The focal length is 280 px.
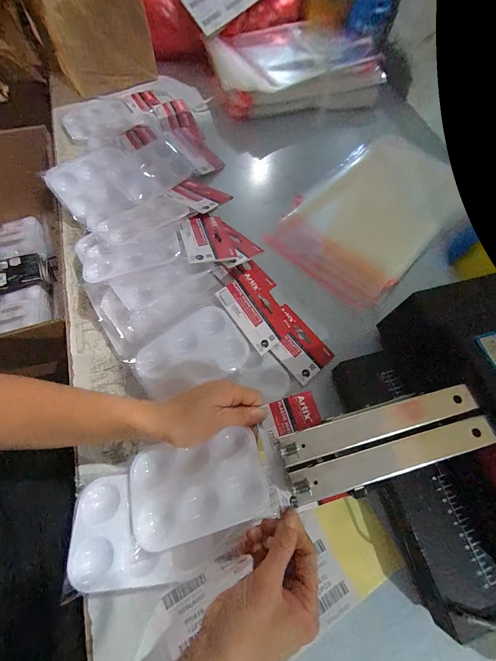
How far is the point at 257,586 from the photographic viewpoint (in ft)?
0.682

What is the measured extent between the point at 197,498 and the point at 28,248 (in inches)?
26.60

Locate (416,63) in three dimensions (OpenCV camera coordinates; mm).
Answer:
(358, -569, 588)

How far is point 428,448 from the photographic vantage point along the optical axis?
243 mm

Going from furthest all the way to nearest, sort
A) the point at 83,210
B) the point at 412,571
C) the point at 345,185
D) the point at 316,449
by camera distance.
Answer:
1. the point at 345,185
2. the point at 83,210
3. the point at 412,571
4. the point at 316,449

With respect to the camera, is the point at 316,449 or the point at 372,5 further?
the point at 372,5

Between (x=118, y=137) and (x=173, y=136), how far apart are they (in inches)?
3.68

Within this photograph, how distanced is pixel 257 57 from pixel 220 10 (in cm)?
10.1

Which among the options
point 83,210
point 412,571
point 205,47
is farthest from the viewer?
point 205,47

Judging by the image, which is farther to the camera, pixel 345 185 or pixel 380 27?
pixel 380 27

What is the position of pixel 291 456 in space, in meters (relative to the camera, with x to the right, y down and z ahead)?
(0.038, 0.109, 0.240)

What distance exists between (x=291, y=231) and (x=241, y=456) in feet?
1.159

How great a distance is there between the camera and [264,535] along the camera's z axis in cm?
23.7

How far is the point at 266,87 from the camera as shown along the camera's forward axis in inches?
20.87

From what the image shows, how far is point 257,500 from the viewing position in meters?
0.250

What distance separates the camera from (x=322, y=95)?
569 mm

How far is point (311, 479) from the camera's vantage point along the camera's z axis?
0.764 feet

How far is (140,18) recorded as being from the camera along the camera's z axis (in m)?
0.486

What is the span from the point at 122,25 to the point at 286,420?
73.6cm

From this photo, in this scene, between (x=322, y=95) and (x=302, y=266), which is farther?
(x=322, y=95)

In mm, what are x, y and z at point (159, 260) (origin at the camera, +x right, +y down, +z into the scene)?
(-113, -90, 352)

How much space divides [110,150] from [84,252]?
0.666ft

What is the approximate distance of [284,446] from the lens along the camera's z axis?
0.794 feet
